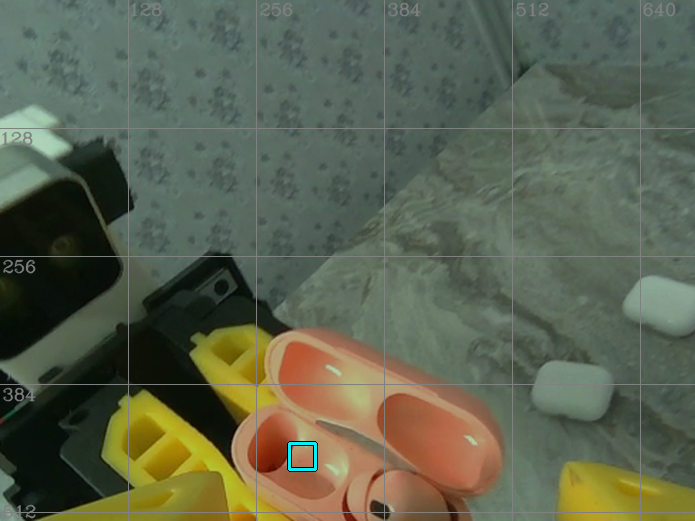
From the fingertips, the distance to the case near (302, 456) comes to 4.7cm.
